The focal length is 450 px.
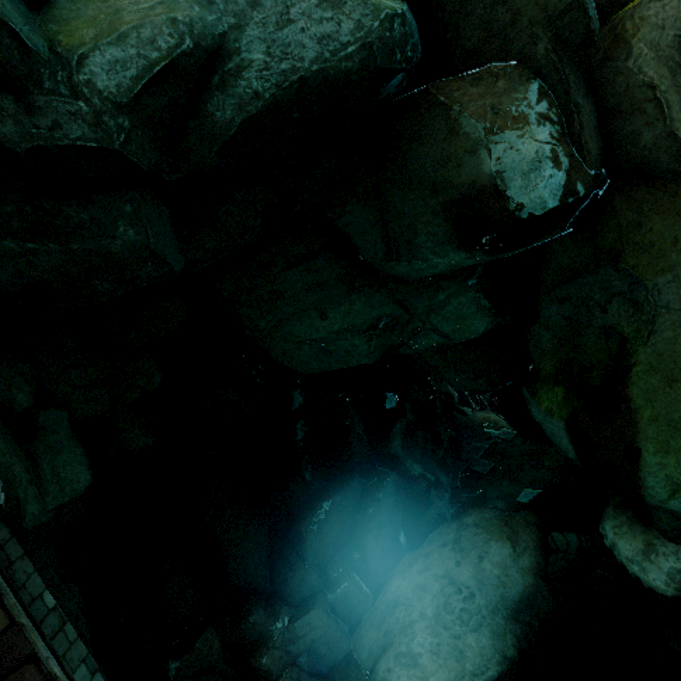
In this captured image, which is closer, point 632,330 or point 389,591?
point 632,330

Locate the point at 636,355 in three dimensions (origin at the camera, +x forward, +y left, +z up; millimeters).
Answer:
(7859, -5176, -239)

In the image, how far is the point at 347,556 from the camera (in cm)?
2022

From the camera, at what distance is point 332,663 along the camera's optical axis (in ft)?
59.7

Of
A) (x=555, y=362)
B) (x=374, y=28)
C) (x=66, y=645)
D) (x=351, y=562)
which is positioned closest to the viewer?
(x=374, y=28)

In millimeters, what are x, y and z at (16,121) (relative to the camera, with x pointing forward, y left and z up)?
(5327, 3952, 2687)

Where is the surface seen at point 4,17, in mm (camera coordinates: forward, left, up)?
(4692, 3658, 3535)

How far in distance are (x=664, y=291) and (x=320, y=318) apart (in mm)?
7091

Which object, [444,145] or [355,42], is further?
[444,145]

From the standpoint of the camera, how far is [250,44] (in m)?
6.05

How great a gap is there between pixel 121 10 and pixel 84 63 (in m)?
0.92

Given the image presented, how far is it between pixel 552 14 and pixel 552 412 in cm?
706

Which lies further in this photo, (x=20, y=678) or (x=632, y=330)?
(x=632, y=330)

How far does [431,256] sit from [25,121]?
264 inches

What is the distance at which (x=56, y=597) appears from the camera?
8778 mm

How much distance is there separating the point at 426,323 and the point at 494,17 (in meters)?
6.29

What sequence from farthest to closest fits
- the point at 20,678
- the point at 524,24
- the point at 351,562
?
the point at 351,562
the point at 524,24
the point at 20,678

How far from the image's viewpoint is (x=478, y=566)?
11.7 meters

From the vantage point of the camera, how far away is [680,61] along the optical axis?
6910 millimetres

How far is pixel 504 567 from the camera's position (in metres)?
11.5

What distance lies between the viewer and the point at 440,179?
756 centimetres

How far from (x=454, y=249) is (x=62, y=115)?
20.8 feet

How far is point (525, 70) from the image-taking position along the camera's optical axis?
23.1 feet
